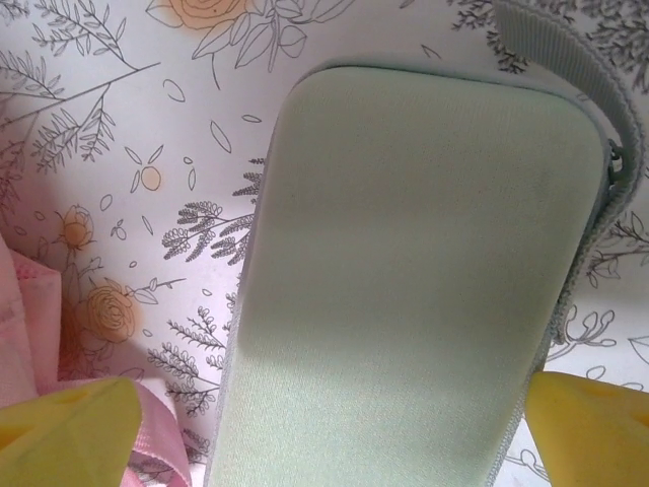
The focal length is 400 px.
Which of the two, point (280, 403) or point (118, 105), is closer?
point (280, 403)

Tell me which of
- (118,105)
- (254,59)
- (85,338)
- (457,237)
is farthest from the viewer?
(85,338)

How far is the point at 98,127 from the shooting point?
155 millimetres

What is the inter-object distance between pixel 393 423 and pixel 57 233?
0.534 feet

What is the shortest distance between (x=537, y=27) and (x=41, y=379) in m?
0.21

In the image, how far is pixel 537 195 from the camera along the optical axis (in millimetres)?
83

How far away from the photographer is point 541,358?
9.1cm

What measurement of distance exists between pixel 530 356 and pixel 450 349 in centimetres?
1.8

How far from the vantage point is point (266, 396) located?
9.8 cm

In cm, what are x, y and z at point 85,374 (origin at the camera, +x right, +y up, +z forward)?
(-11.4, -6.2, 18.4)

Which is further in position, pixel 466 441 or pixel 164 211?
pixel 164 211

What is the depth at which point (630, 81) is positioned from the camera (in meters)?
0.10

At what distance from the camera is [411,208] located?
8.6 centimetres

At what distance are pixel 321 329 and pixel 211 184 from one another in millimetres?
77

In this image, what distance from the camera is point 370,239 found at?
88 mm

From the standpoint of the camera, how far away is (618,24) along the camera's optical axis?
99mm

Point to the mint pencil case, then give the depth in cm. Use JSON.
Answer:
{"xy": [406, 253], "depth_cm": 8.8}

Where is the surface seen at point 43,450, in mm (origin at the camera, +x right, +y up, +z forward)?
(-47, -34, 64)
